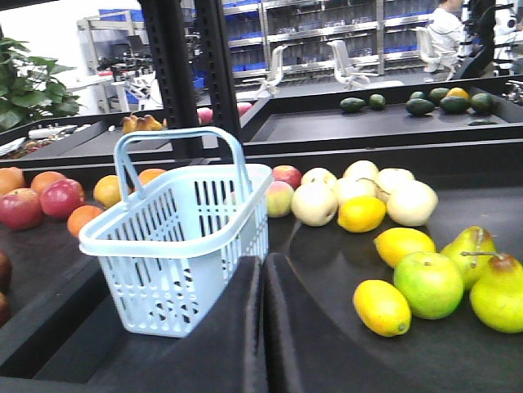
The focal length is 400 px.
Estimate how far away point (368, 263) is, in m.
0.64
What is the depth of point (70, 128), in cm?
186.9
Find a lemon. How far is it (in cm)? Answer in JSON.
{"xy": [382, 307], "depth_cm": 47.2}
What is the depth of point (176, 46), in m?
1.03
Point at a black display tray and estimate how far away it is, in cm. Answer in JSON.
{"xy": [453, 354], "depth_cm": 45.1}
